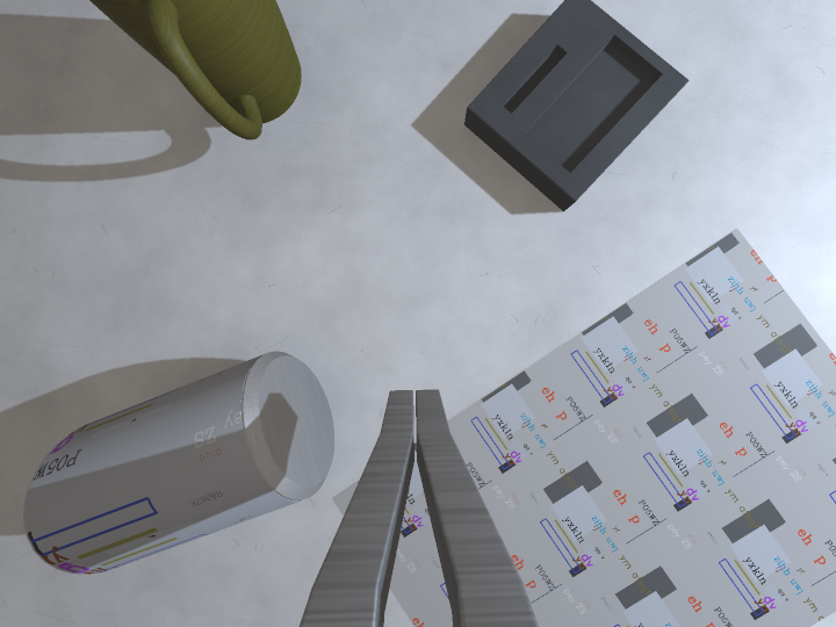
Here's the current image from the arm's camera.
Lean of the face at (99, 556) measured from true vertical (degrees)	56 deg
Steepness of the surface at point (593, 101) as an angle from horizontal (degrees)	0 deg
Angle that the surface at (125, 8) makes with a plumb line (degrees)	1 deg
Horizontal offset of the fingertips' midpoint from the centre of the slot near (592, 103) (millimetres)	181 millimetres
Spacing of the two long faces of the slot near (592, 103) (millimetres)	35 millimetres
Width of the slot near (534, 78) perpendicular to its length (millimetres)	8 millimetres
